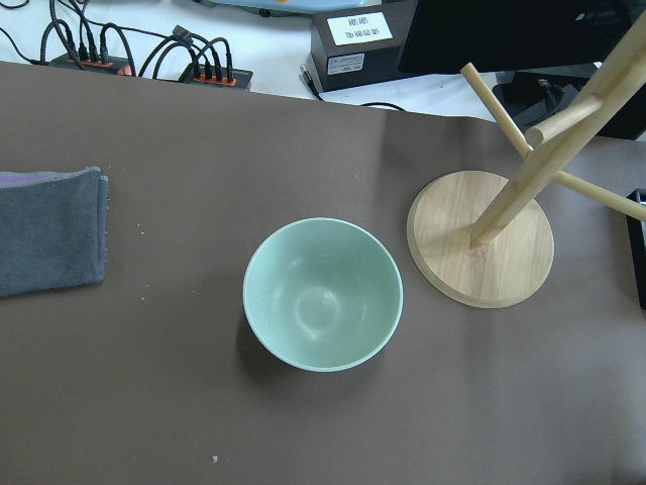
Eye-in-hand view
**Question:** how far away is the spot at 530,79 from the camera in this shot
a: 66 cm b: 40 cm
**Answer:** a

**Question:** What is the distance between the camera and the spot at 231,445?
a: 22 cm b: 12 cm c: 7 cm d: 39 cm
**Answer:** d

**Question:** The spot at 246,457 further away than the spot at 411,200?
a: No b: Yes
**Answer:** a

**Question:** Guess how far the spot at 66,366 is from the lens.
a: 41 cm b: 11 cm c: 77 cm d: 21 cm
**Answer:** a

**Question:** Depth to the spot at 624,99, please.
a: 27 cm b: 42 cm
**Answer:** a

**Question:** How much is the distance from the spot at 246,457 to the spot at 624,99?
a: 37 cm b: 64 cm c: 22 cm
**Answer:** a

